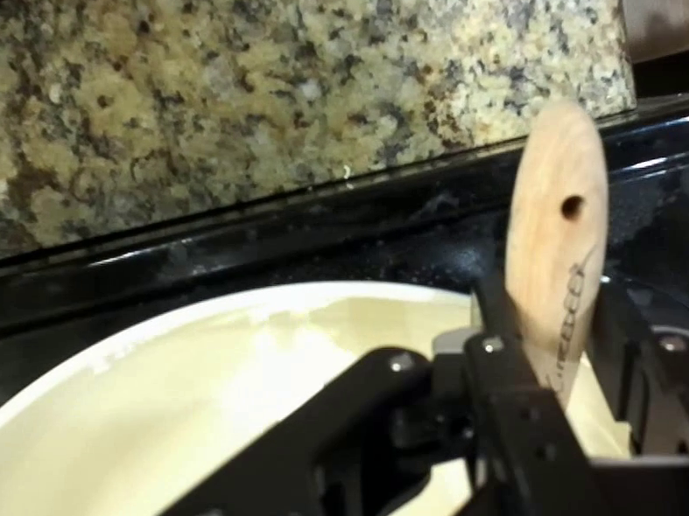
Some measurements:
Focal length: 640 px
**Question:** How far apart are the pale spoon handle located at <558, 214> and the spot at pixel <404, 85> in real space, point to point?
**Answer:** 16.1 centimetres.

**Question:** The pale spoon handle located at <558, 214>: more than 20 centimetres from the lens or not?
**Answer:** No.

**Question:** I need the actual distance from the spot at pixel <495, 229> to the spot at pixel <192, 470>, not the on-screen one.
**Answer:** 14.6 centimetres.

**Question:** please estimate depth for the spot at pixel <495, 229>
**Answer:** 23.9 centimetres.

